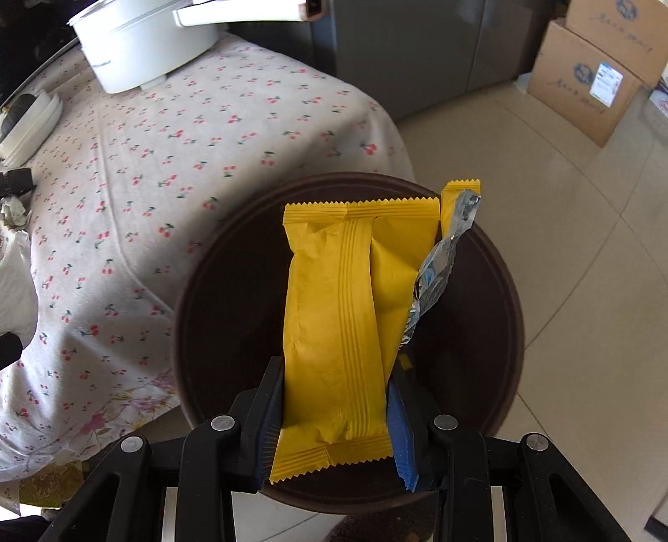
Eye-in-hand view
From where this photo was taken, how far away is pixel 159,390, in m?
It's roughly 0.305 metres from the lens.
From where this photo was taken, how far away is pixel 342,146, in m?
It's roughly 0.263 metres from the lens.
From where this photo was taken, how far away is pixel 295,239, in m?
It's roughly 0.132 metres from the lens.
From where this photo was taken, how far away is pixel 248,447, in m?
It's roughly 0.068 metres from the lens.
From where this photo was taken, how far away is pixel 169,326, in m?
It's roughly 0.261 metres from the lens.
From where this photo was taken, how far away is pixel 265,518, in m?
It's roughly 0.368 metres from the lens.
